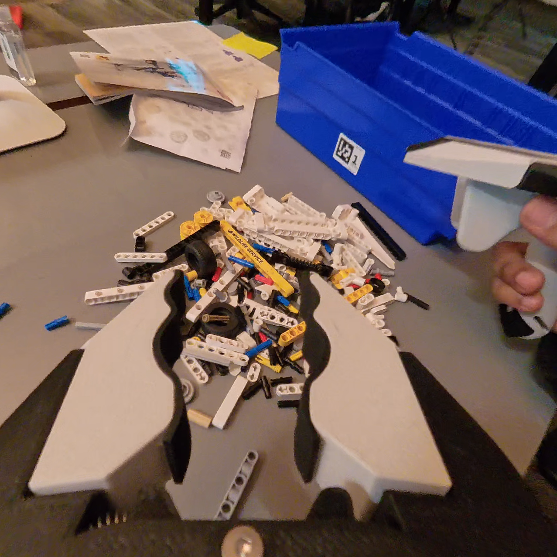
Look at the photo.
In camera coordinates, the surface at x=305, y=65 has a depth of 41.7 centimeters.
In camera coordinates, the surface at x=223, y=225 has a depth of 32.6 centimeters.
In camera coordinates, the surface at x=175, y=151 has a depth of 39.6 centimeters.
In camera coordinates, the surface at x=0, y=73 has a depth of 45.3 centimeters.
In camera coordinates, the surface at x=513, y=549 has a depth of 5.4 centimeters.
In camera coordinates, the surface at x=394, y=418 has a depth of 7.4 centimeters.
